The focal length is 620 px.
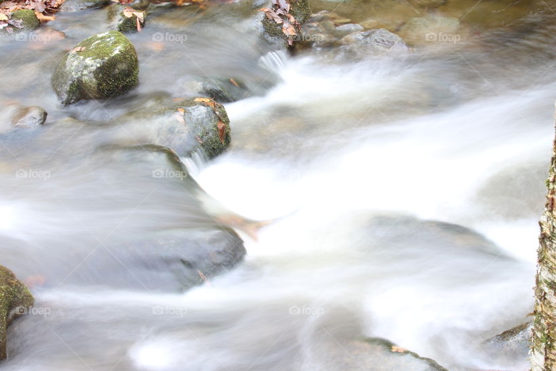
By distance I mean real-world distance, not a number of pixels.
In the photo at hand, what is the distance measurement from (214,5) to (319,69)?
237 centimetres

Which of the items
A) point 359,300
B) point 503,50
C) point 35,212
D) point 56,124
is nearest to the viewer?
point 359,300

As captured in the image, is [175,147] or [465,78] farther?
[465,78]

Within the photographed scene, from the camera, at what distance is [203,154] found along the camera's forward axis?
7.06m

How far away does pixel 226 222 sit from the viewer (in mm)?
6036

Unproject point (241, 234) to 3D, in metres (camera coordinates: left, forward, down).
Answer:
(0.35, 5.95, 0.47)

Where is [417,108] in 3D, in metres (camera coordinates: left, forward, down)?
(-1.83, 8.15, -1.01)

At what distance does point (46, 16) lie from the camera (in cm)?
1000

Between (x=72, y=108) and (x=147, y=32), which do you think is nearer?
(x=72, y=108)

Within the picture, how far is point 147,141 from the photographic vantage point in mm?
6997

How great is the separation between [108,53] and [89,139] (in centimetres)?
123

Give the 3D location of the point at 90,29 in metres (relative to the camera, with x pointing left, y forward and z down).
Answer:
(2.86, 9.57, -2.37)

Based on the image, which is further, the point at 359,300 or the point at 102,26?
the point at 102,26

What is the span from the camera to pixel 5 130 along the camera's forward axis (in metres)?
7.49

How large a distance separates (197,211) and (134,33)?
15.0 feet

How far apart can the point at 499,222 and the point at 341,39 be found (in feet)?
15.2

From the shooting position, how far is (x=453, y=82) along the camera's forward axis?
858cm

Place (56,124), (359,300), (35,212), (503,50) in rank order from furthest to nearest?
(503,50), (56,124), (35,212), (359,300)

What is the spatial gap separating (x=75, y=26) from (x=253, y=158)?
4.25 metres

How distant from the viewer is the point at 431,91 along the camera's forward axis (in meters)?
8.43

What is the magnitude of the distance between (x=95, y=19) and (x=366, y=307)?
6.99 metres

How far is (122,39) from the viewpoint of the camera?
26.5 ft

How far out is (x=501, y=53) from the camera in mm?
9050
